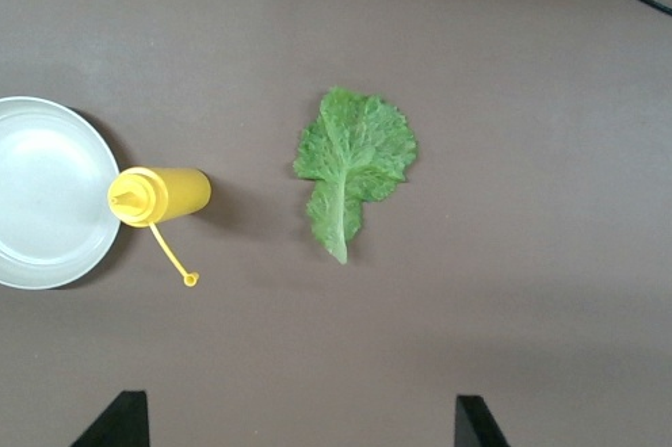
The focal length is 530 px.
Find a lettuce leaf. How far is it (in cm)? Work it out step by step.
Pixel: (354, 164)
Edges: (309, 216), (389, 103)
Apparent size = √((389 - 309)² + (216 - 103)²) = 138 px
Actual size ≈ 14.1 cm
Distance = focal length × actual size / apparent size = 530 × 14.1 / 138 = 54.2 cm
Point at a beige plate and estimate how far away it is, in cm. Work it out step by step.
Pixel: (19, 191)
Edges: (25, 96), (25, 289)
Apparent size = 289 - 96 = 193 px
Actual size ≈ 20.0 cm
Distance = focal length × actual size / apparent size = 530 × 20.0 / 193 = 54.9 cm
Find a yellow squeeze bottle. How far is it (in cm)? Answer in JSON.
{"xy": [163, 195], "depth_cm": 42.0}
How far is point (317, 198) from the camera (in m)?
0.54
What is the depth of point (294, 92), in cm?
54.4
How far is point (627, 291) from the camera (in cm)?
55.6
